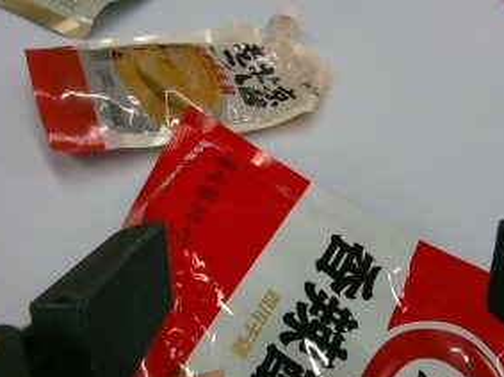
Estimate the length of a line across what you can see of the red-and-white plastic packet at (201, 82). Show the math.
Physical size ≈ 15.7 cm
Opposite edges: (38, 105), (324, 65)
Apparent size = √((324 − 38)² + (105 − 65)²) = 289 px
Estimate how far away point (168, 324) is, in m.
0.12
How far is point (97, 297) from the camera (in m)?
0.06
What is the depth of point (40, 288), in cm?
14.0
